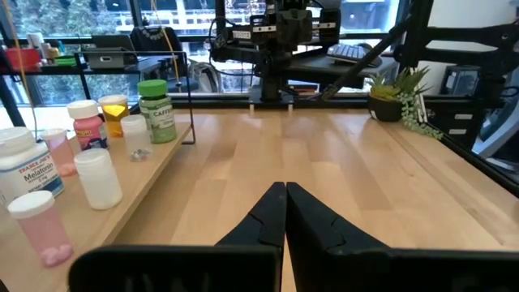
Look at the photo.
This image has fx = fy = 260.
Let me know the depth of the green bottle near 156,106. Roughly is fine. roughly 43 cm
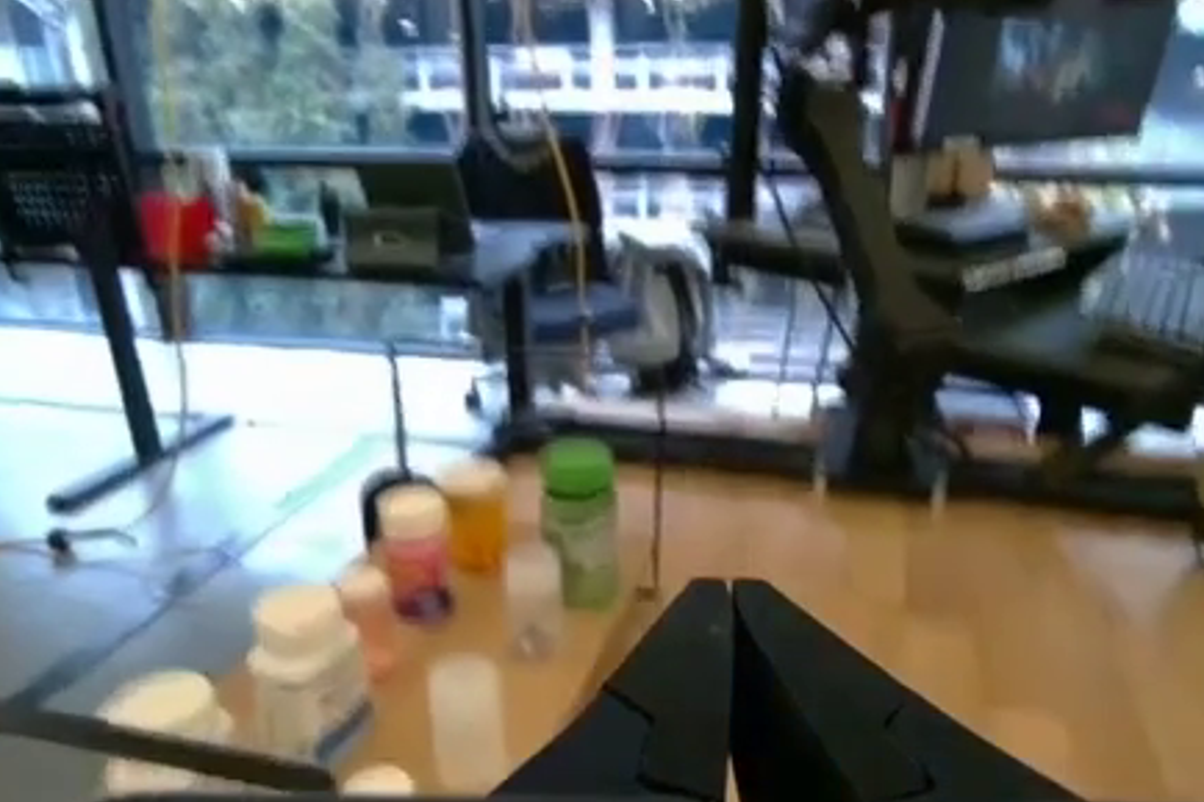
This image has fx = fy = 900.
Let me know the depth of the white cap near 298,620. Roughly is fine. roughly 42 cm
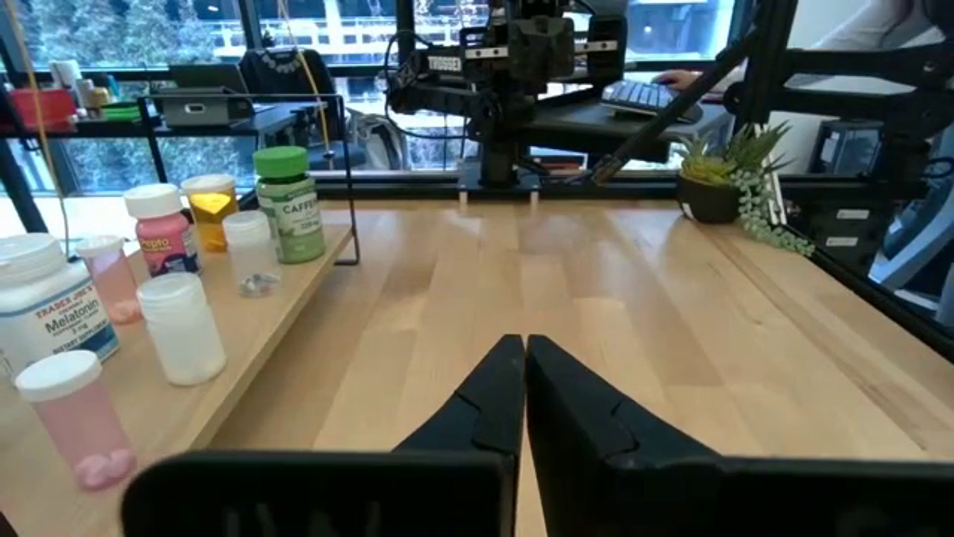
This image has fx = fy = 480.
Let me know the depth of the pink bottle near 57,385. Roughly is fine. roughly 20 cm
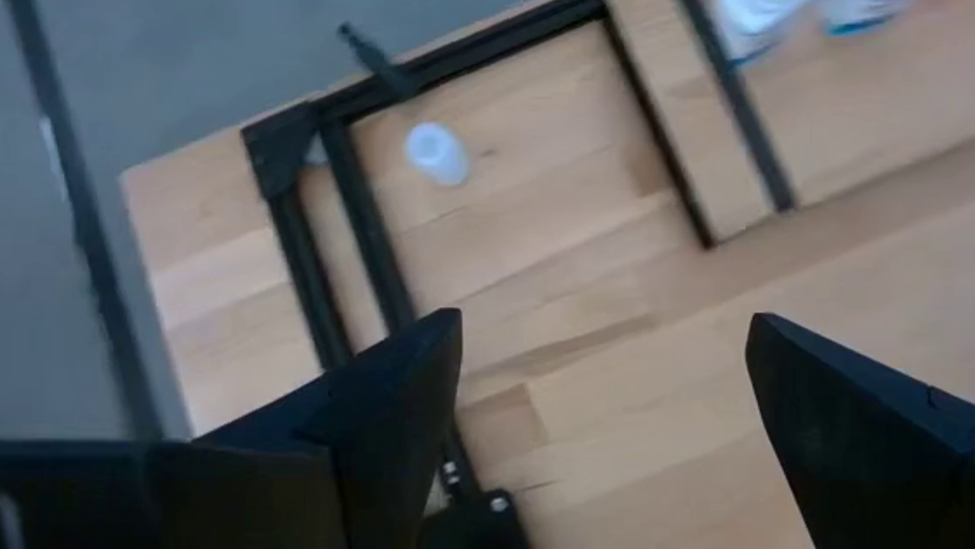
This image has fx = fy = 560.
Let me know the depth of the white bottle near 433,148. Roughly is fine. roughly 39 cm
